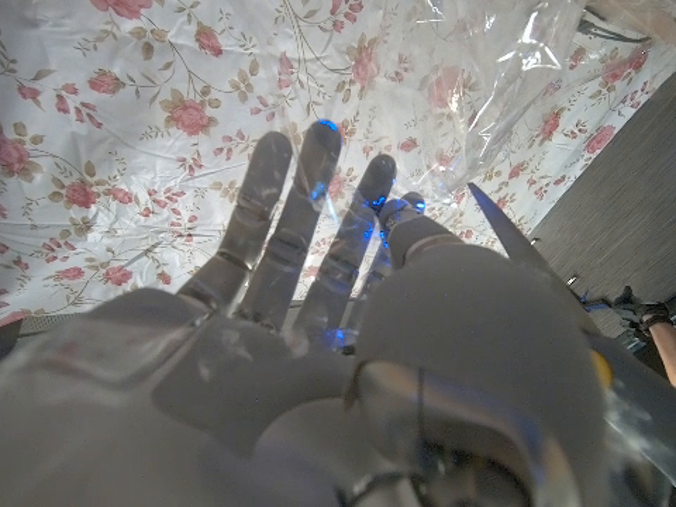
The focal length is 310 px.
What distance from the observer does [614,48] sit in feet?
2.497

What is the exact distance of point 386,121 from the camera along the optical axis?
2.269 ft

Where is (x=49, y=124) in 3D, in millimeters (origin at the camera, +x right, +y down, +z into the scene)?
(-455, -187, 492)

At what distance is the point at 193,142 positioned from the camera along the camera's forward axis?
58.5 cm

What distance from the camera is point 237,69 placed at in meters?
0.546

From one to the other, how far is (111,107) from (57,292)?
17.54 inches

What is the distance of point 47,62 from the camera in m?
0.445

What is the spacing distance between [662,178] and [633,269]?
0.416m

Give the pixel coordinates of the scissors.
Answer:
(517, 242)

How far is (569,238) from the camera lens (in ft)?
5.810

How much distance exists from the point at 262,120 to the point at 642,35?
2.456ft

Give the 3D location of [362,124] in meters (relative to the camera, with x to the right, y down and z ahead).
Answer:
(0.052, -0.252, 0.676)

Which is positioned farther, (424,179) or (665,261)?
(665,261)

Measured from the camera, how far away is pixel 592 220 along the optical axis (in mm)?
1676

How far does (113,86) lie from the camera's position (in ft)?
1.609

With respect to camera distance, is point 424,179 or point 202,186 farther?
point 424,179

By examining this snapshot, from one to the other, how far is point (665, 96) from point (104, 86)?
6.609 feet
